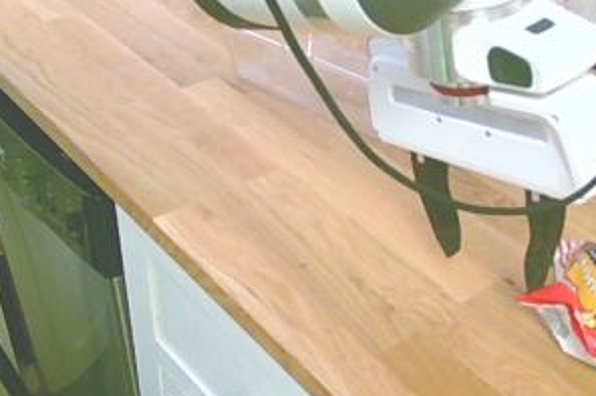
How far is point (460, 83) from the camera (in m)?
0.496
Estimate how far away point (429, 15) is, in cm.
40.4
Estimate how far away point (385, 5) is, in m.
0.390
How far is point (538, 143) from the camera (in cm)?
49.8
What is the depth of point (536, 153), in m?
0.504
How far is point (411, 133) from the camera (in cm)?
59.0
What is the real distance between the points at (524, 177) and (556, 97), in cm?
7.0
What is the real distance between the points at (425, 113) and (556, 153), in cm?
11.4
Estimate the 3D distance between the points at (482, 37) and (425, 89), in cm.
8.9
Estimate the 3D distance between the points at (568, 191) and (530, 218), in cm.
5.4
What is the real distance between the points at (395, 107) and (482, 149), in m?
0.085
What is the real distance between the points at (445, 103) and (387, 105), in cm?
6.1
